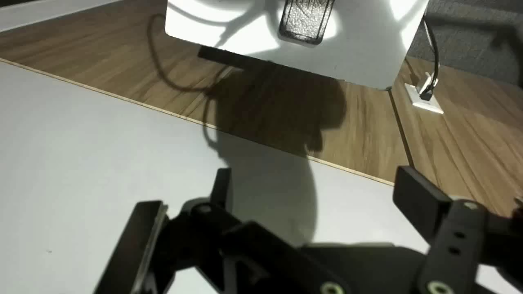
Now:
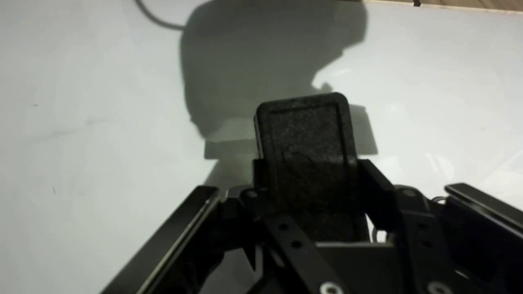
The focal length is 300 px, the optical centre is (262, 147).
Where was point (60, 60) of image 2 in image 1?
[84, 195]
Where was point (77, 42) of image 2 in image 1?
[106, 176]
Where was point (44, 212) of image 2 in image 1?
out of view
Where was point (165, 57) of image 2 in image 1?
hidden
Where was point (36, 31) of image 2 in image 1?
[70, 155]
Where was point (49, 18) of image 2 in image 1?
[86, 141]
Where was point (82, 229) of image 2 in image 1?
out of view
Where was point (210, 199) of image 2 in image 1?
on the gripper
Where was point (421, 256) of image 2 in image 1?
on the gripper
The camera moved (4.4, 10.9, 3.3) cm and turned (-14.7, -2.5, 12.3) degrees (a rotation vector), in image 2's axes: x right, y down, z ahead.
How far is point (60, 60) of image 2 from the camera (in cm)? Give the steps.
Same point in image 1: (84, 195)
Lens distortion: small
Corrected for the turn = (84, 195) rotated by (14.7, 2.5, -12.3) degrees = (110, 152)
Disparity in y = 152 - 60 = 92 px
Pixels from centre = 152 - 147 = 5 px
Depth = (focal length * move down - pixels from centre * move ahead) / disparity = (300 * 10.9 - 5 * 3.3) / 92 = (3270 - 16.5) / 92 = 3253.5 / 92 = 35.4 cm
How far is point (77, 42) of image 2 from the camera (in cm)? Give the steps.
Same point in image 1: (106, 176)
Lens distortion: small
Corrected for the turn = (106, 176) rotated by (14.7, 2.5, -12.3) degrees = (124, 130)
Disparity in y = 130 - 42 = 88 px
Pixels from centre = 130 - 147 = -17 px
Depth = (focal length * move down - pixels from centre * move ahead) / disparity = (300 * 10.9 - (-17) * 3.3) / 88 = (3270 - (-56.1)) / 88 = 3326.1 / 88 = 37.8 cm
